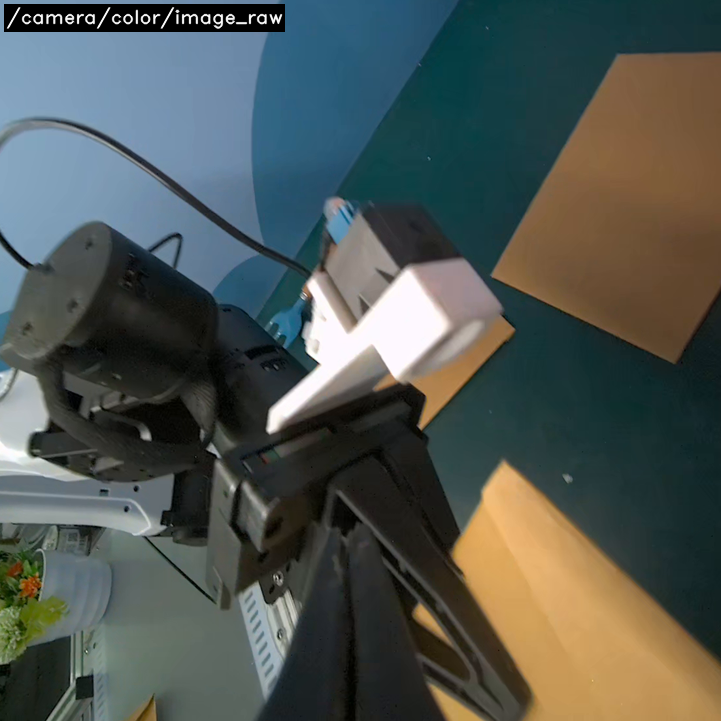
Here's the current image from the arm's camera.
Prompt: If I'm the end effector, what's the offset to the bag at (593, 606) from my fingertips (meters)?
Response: 0.061 metres right, 0.020 metres down, 0.003 metres forward

